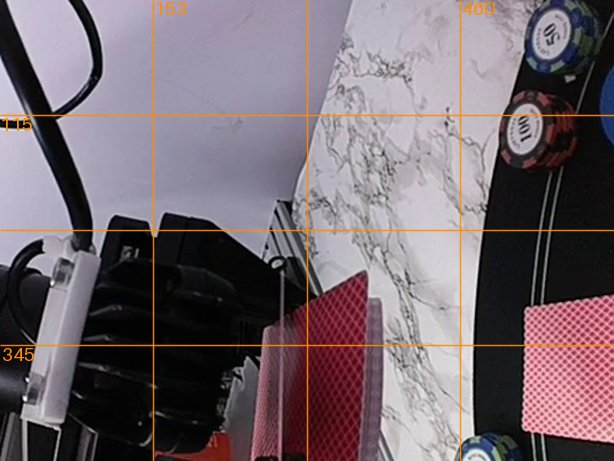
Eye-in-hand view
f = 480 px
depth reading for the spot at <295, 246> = 59.2 centimeters.
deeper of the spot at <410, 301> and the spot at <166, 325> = The spot at <410, 301>.
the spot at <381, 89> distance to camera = 41.7 centimeters.
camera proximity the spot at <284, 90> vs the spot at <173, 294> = The spot at <173, 294>.
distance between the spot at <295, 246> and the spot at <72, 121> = 32.7 centimeters.
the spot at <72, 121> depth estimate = 55.7 centimeters.
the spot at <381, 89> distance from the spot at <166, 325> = 37.7 centimeters.
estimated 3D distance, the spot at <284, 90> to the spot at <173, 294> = 55.7 centimeters.
